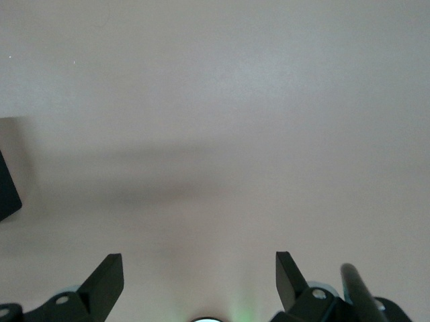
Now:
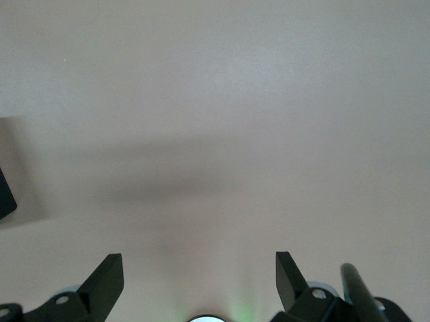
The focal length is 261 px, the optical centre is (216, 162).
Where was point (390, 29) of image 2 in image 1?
[391, 39]
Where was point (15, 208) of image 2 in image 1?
[20, 206]
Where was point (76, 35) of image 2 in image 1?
[86, 39]
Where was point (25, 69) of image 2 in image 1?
[36, 70]
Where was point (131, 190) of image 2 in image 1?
[135, 191]
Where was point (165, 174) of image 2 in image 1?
[170, 176]
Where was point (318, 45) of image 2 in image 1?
[321, 53]
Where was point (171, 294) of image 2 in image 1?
[172, 295]
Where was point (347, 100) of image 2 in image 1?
[348, 106]
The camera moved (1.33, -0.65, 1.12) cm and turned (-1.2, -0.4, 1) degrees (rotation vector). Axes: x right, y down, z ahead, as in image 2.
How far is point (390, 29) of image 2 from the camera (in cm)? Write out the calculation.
Match in image 1: (391, 39)
Lens distortion: small
Without the rotation = (391, 39) rotated by (1.2, 0.4, -1) degrees = (393, 29)
Disparity in x = 393 - 390 = 3 px, too small to triangulate
Estimated depth ≈ 52.3 cm
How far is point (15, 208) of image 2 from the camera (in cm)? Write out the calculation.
Match in image 1: (20, 206)
Lens distortion: small
Without the rotation = (20, 206) rotated by (1.2, 0.4, -1) degrees = (24, 204)
Disparity in x = 24 - 15 = 9 px, too small to triangulate
Estimated depth ≈ 61.4 cm
